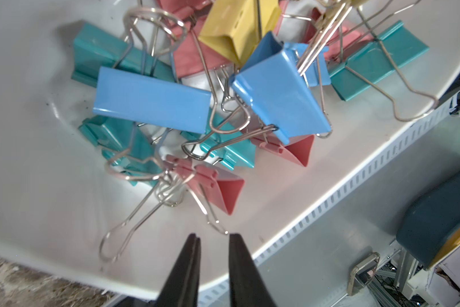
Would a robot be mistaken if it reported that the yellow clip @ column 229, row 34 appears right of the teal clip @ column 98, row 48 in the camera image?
no

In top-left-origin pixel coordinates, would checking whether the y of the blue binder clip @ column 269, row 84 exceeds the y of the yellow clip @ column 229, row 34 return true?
yes

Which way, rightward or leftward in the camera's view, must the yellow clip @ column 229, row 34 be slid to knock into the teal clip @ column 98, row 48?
leftward

